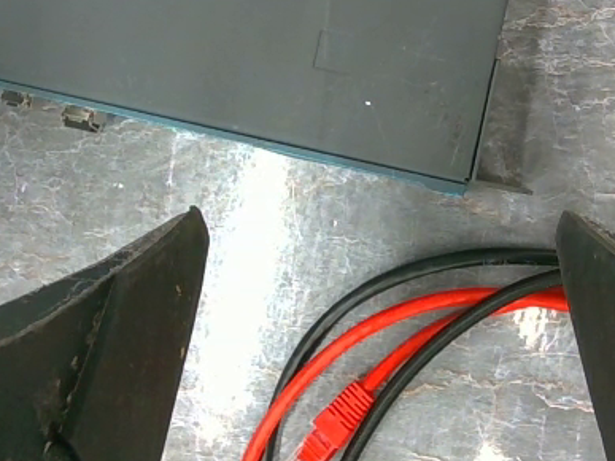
Robot, is the red plug at pixel <334, 426> under 2 inches from your finger tips? Answer yes or no.
no

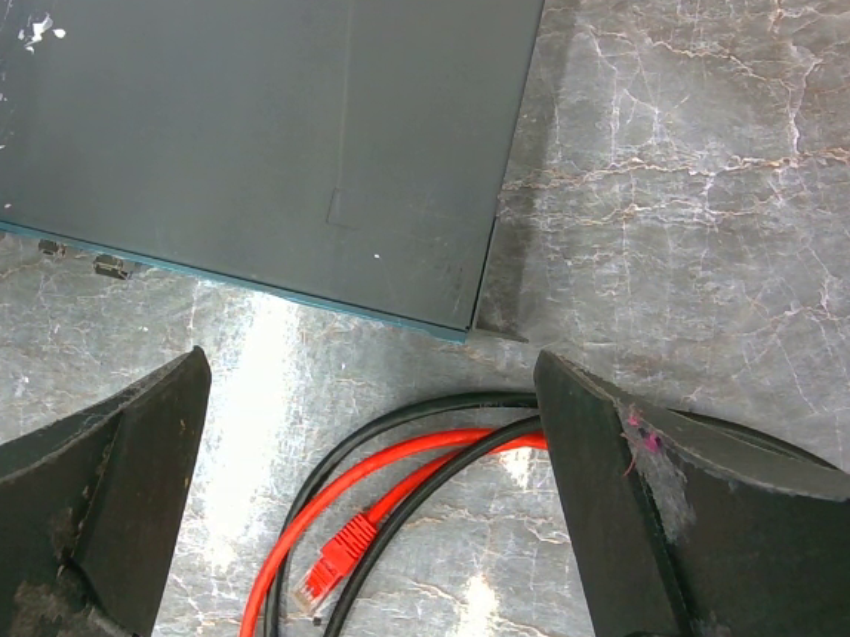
Robot, is the red plug at pixel <344, 551> under 11 inches from your finger tips? Answer yes or no.
yes

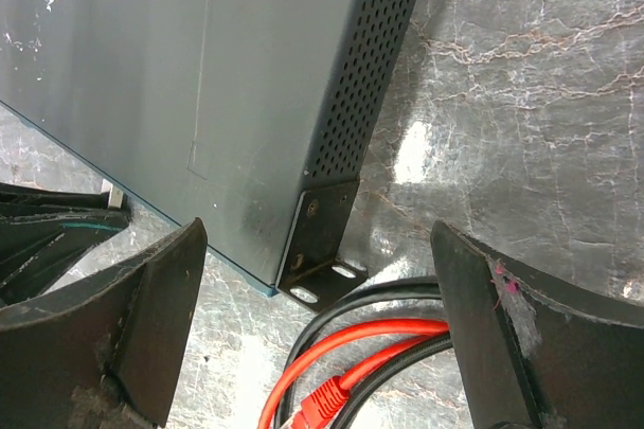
Robot, is the red plug at pixel <329, 397> under 2 inches from your finger tips? Answer yes or no.
no

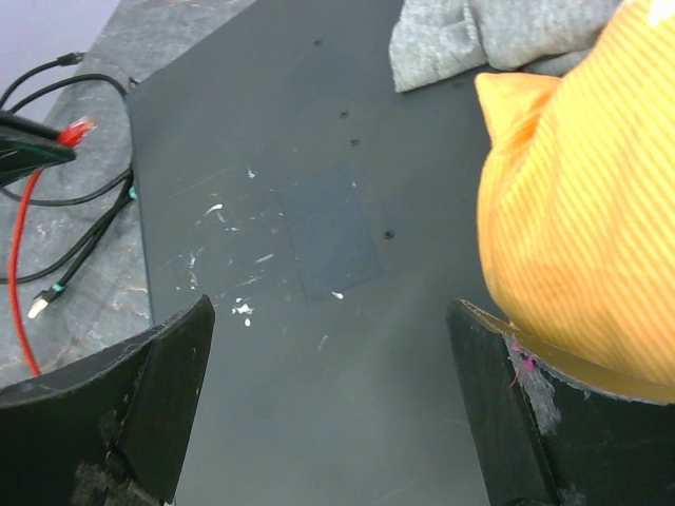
Robot, is the plug at pixel <45, 297> under 7 inches from your finger tips? Answer yes or no.
no

